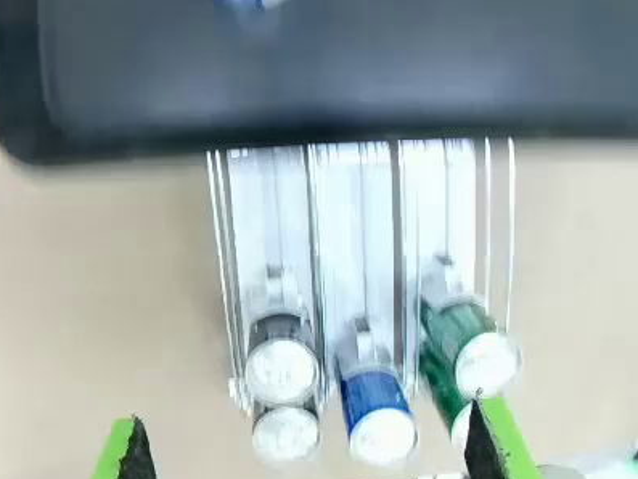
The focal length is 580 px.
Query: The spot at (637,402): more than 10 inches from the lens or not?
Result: yes
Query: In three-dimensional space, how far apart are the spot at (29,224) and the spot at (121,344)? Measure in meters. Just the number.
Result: 0.143
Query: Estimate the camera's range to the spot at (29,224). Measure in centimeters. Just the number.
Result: 48.5
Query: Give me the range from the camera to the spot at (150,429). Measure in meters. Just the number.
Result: 0.545
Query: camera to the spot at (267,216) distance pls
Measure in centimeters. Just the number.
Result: 49.5
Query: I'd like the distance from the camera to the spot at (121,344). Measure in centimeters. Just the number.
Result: 52.1
